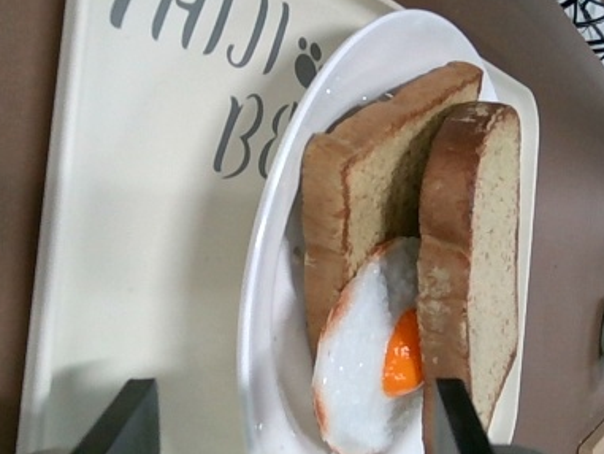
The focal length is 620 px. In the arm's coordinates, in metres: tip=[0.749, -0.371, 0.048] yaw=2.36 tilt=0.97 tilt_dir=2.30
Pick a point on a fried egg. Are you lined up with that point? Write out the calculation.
Fried egg: pixel (365, 362)
Going straight down, the gripper lands at: (252, 387)
Error right in the image ≈ 0.057 m
Error up in the image ≈ -0.015 m (measured in the arm's xy plane; from this camera angle, the point appears above the landing spot)
Image right, in the arm's axes = (cos(yaw), sin(yaw)) = (cos(2.36), sin(2.36)) = (-0.710, 0.704)
Image up, in the arm's axes = (-sin(yaw), cos(yaw)) = (-0.704, -0.710)
Move = error right * image right + error up * image up = 0.057 * (-0.710, 0.704) + (-0.015) * (-0.704, -0.710) = (-0.030, 0.051) m
New position = tip + move = (0.749, -0.371) + (-0.030, 0.051) = (0.719, -0.320) m
Distance to move = sqrt((-0.030)^2 + 0.051^2) = 0.059 m
Lined up (within 0.02 m)? 0.059 >= 0.02, so no
